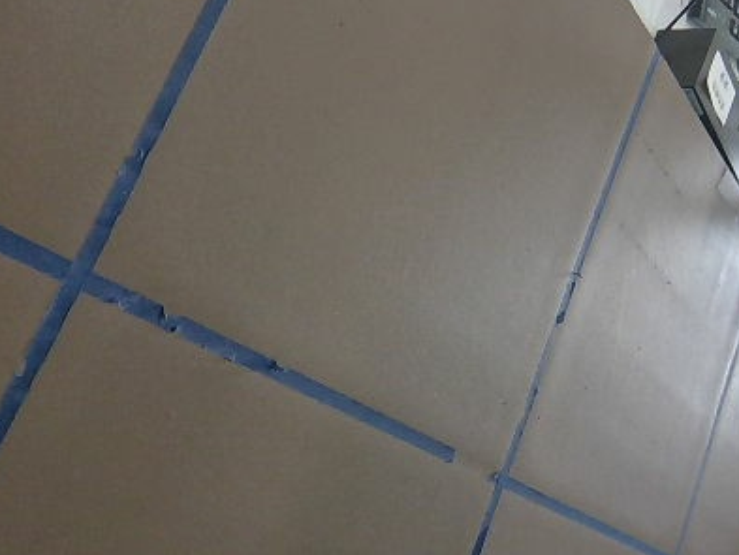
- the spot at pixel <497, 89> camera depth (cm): 59.2
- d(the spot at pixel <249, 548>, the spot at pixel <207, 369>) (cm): 11.0
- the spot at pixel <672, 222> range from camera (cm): 82.8
